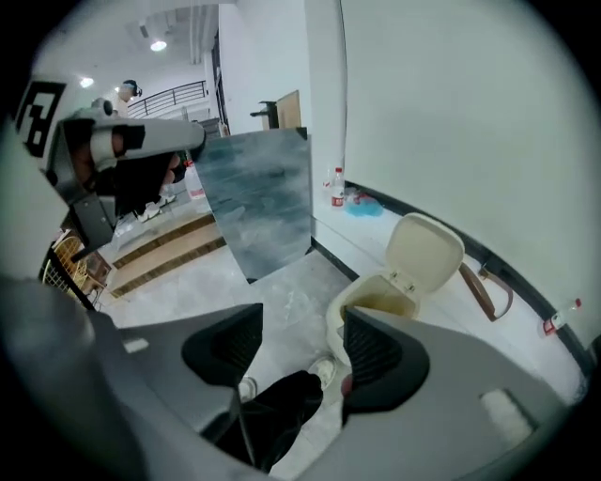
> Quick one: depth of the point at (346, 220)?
70.3 cm
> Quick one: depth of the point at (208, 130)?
122.4 cm
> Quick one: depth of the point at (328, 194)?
79.8 cm
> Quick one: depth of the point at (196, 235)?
121.4 cm
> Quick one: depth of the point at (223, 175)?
49.6 cm
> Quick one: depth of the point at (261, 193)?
63.1 cm
